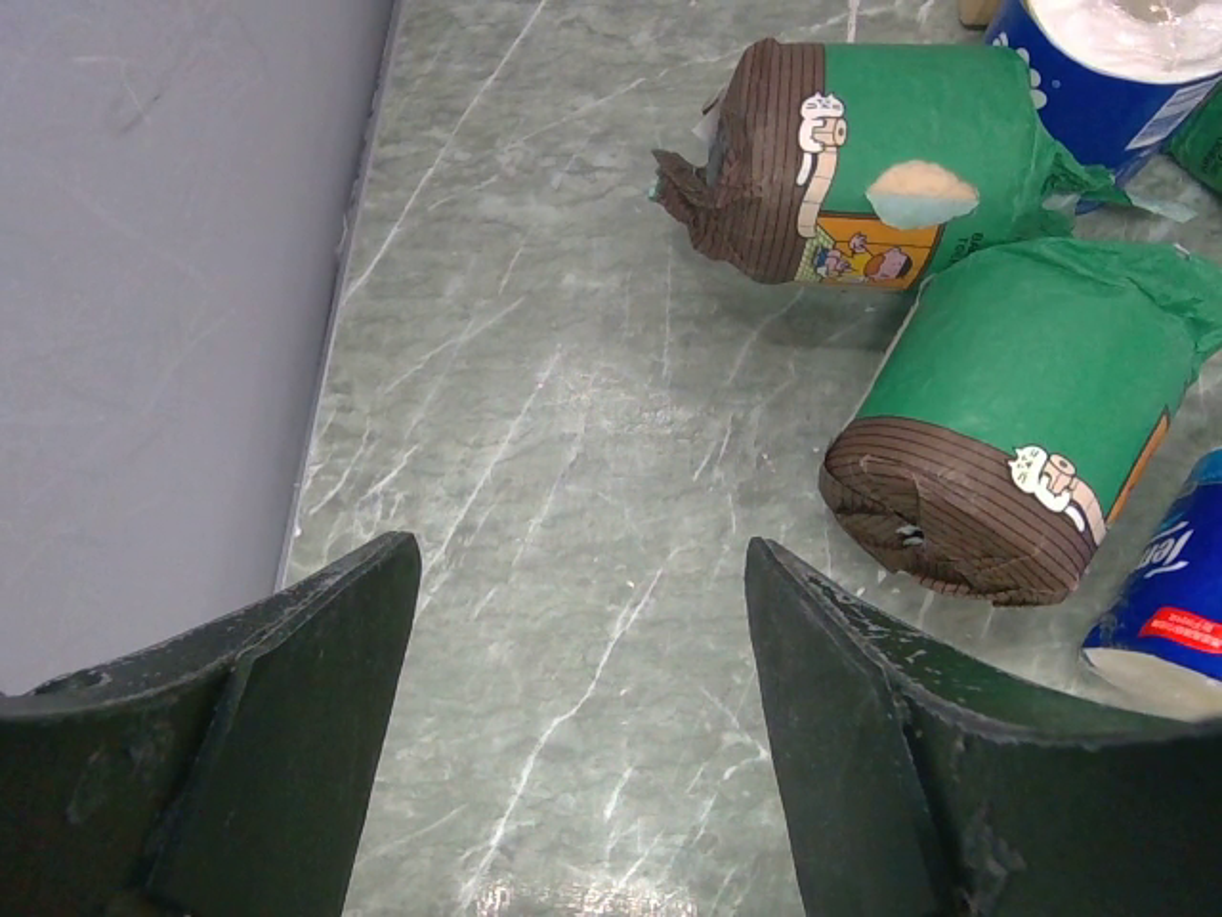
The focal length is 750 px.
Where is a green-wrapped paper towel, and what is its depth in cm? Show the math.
Position in the image: (1007, 428)
Edges: (915, 575), (1117, 242)
Apparent span = sqrt((1117 - 915)^2 + (575 - 242)^2) = 389 px
Physical span ≈ 16.1 cm
Distance from the camera = focal length * physical span / apparent span = 750 * 16.1 / 389 = 31.0 cm
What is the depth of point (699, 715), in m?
0.370
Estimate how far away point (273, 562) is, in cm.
41.8
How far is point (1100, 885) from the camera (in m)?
0.050
